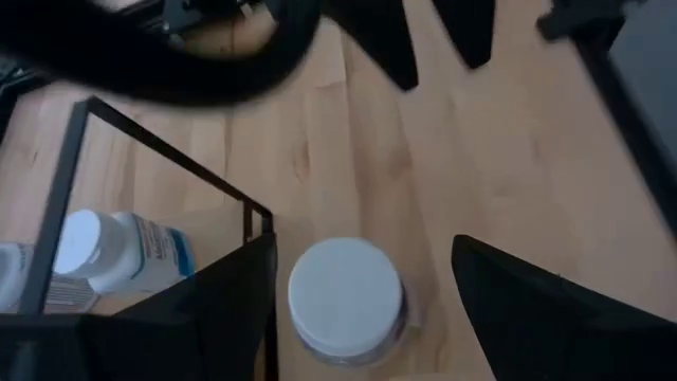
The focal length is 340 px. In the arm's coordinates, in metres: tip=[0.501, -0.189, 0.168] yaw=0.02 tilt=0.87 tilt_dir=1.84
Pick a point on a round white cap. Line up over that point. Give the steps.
Round white cap: pixel (344, 280)
Where the gripper would land: (395, 286)
Gap right in the picture ~ -0.022 m
Gap up in the picture ~ 0.002 m
Picture right, in the arm's axes = (cos(yaw), sin(yaw)) = (cos(0.02), sin(0.02)) = (1.000, 0.020)
Picture up, in the arm's axes = (-sin(yaw), cos(yaw)) = (-0.020, 1.000)
Move = gap right * picture right + gap up * picture up = -0.022 * (1.000, 0.020) + 0.002 * (-0.020, 1.000) = (-0.022, 0.002) m
Goal = tip + move = (0.501, -0.189) + (-0.022, 0.002) = (0.479, -0.187) m
Distance to move = sqrt((-0.022)**2 + 0.002**2) = 0.022 m
Lined up before moving (within 0.02 m)? 0.022 >= 0.02, so no
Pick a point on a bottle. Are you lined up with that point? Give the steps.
Bottle: pixel (125, 253)
Where the gripper would land: (395, 286)
Gap right in the picture ~ -0.161 m
Gap up in the picture ~ 0.029 m
Picture right, in the arm's axes = (cos(yaw), sin(yaw)) = (cos(0.02), sin(0.02)) = (1.000, 0.020)
Picture up, in the arm's axes = (-sin(yaw), cos(yaw)) = (-0.020, 1.000)
Move = gap right * picture right + gap up * picture up = -0.161 * (1.000, 0.020) + 0.029 * (-0.020, 1.000) = (-0.162, 0.026) m
Goal = tip + move = (0.501, -0.189) + (-0.162, 0.026) = (0.339, -0.163) m
Distance to move = sqrt((-0.162)**2 + 0.026**2) = 0.164 m
Lined up (within 0.02 m)? 0.164 >= 0.02, so no
